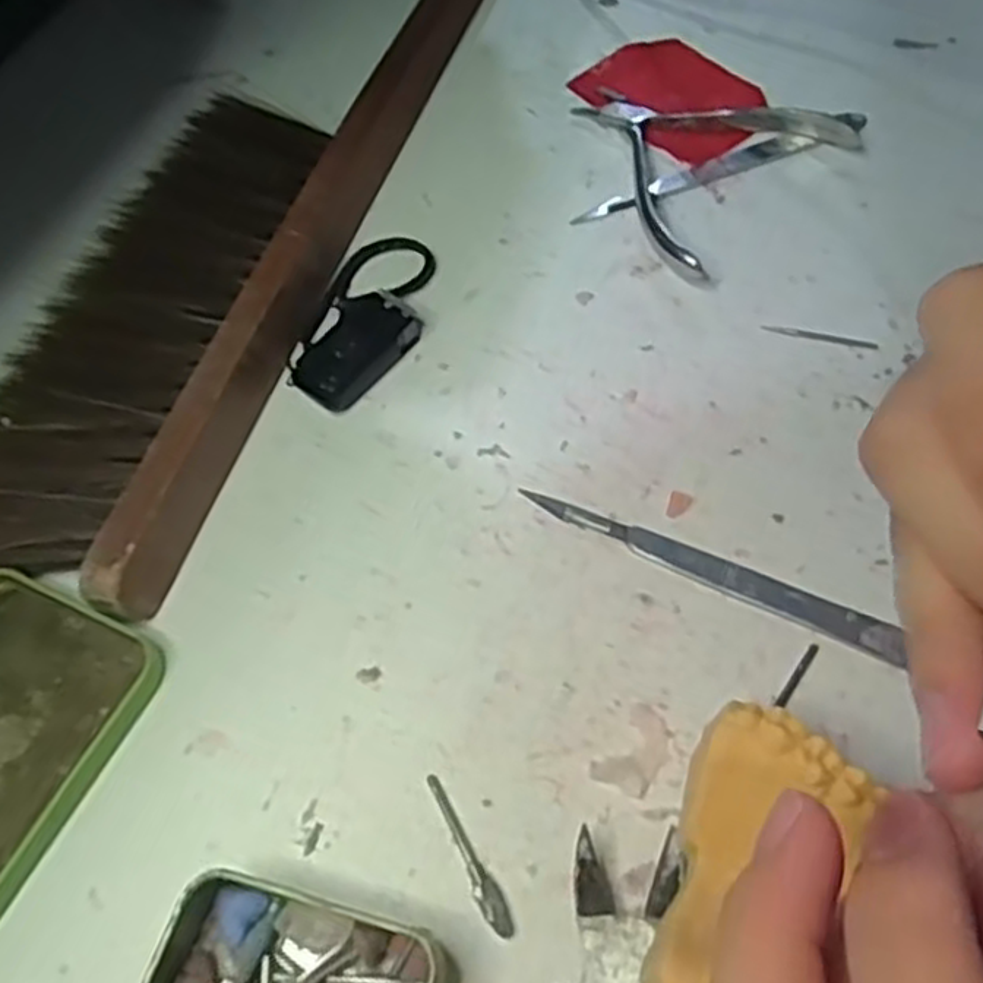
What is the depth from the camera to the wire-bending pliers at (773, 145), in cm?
39.6
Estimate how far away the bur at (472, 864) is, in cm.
24.9
